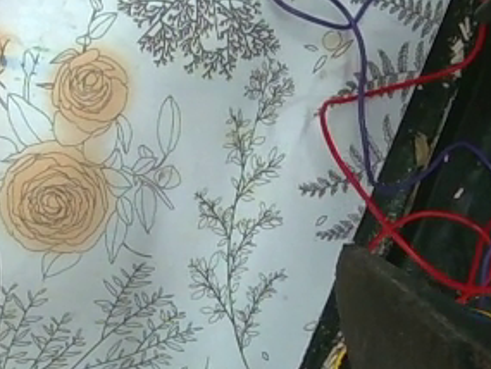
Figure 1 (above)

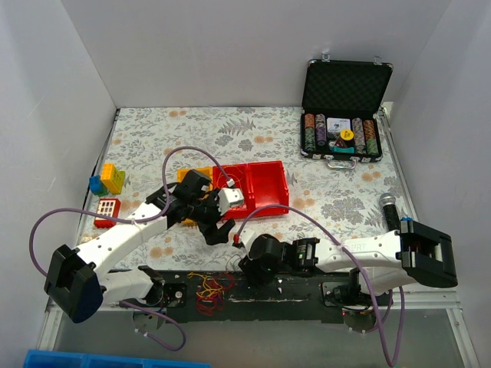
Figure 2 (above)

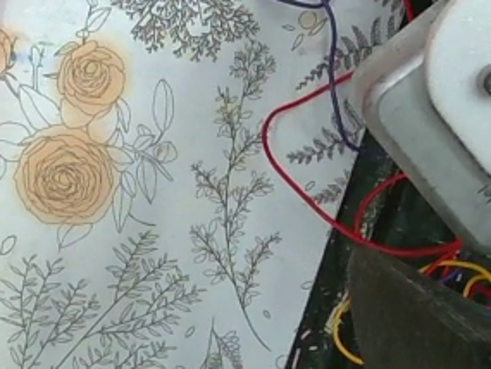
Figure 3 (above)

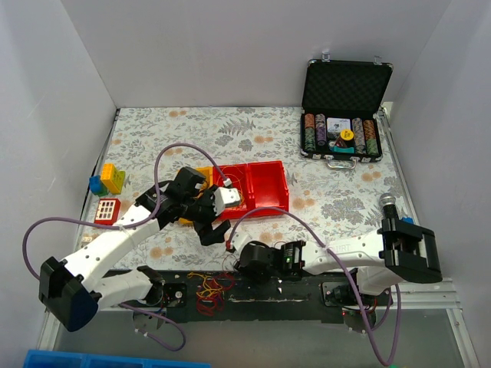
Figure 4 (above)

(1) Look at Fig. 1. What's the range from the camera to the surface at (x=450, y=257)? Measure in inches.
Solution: 11.4 in
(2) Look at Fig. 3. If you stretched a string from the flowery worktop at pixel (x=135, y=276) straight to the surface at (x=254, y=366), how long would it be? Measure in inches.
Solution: 2.6 in
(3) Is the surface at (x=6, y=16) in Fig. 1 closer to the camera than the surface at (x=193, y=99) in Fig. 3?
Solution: Yes
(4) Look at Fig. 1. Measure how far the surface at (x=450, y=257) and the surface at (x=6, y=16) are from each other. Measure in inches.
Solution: 7.8 in
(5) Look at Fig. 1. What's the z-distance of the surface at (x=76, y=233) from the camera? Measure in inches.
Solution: 9.4 in
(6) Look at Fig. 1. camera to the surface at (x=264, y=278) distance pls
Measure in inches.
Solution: 10.4 in
